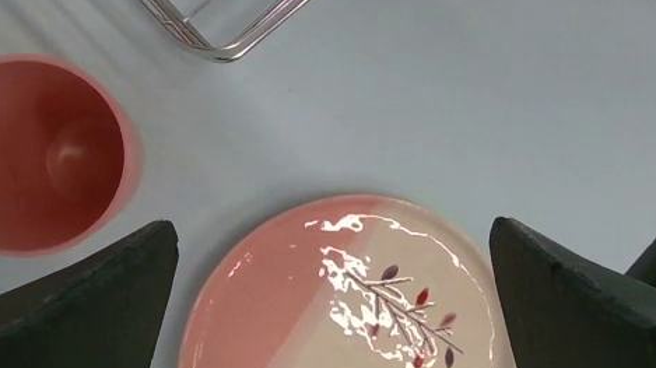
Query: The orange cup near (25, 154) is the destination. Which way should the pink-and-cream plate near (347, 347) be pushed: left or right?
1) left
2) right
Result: 1
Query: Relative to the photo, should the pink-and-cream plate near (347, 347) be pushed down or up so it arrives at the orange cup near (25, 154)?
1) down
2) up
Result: 2
